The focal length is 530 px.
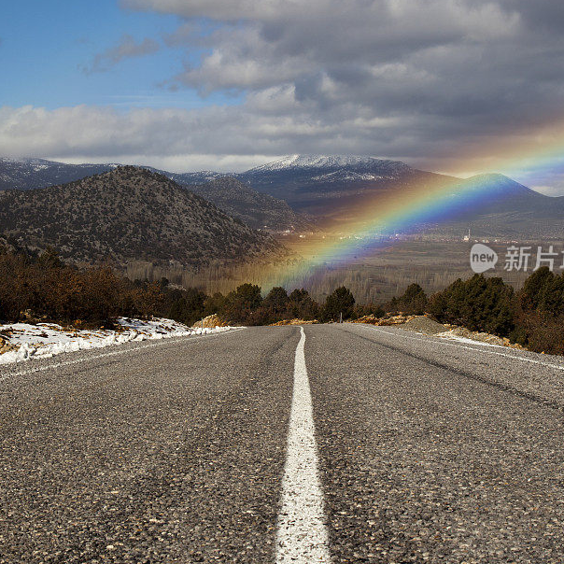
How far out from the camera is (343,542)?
2.22m

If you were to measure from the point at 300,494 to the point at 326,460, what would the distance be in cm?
60

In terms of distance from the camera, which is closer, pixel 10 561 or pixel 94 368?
pixel 10 561

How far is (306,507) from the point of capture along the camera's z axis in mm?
2563

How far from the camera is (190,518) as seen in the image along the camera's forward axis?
2478 mm

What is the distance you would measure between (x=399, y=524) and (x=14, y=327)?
45.8 feet

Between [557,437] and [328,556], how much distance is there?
8.30 feet

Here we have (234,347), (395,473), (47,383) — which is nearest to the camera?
(395,473)

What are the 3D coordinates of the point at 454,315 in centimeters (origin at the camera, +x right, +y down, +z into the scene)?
(2068, 398, 6238)

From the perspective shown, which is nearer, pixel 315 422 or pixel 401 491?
pixel 401 491

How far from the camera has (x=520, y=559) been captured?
2056 mm

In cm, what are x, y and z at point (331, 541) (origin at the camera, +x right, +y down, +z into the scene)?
(21, 107, 223)

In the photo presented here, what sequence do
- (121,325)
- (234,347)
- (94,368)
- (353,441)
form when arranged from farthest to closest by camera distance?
(121,325), (234,347), (94,368), (353,441)

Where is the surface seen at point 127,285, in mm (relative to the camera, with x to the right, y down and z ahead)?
(-7164, 142, 24790)

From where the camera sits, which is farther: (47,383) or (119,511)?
(47,383)

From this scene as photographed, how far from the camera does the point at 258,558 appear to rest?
2096mm

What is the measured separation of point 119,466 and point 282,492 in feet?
3.58

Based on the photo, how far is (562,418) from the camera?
4.45m

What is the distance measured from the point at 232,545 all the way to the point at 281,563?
264mm

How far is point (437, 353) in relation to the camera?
10.7 m

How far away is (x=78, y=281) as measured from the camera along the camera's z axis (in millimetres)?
19627

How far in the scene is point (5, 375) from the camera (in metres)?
7.20

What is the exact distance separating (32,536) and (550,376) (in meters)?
6.64
